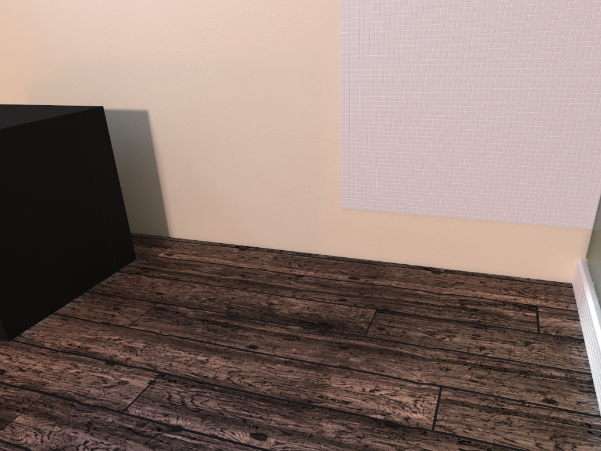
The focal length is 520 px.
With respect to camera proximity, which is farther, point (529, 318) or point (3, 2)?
point (3, 2)

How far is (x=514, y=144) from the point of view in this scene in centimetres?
209

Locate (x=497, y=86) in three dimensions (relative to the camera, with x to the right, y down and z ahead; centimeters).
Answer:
(77, -62, 203)

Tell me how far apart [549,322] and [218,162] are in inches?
65.2

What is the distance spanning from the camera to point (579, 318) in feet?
6.56

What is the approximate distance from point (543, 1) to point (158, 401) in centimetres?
192

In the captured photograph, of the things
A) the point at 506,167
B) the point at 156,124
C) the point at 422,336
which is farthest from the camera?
the point at 156,124

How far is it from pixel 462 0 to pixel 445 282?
1.14m

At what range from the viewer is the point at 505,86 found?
2.02 m

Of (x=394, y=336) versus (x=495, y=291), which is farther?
(x=495, y=291)

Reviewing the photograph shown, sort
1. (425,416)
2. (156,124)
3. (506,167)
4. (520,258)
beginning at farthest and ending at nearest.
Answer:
(156,124) > (520,258) > (506,167) > (425,416)

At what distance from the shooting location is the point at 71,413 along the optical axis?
1625 millimetres

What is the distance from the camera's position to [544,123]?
2.02 metres

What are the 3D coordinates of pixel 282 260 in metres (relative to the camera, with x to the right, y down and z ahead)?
(-0.09, 0.07, 2.59)

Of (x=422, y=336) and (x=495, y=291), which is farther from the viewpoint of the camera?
(x=495, y=291)

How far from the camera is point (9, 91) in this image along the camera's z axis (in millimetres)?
2875

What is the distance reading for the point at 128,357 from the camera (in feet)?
6.18

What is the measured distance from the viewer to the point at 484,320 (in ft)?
6.61

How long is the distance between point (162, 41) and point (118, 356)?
147cm

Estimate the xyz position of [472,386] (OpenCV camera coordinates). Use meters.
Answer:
(0.55, 0.45, 1.67)

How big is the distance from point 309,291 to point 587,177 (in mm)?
1214

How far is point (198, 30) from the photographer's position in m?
2.36

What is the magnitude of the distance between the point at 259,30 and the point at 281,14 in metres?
0.12
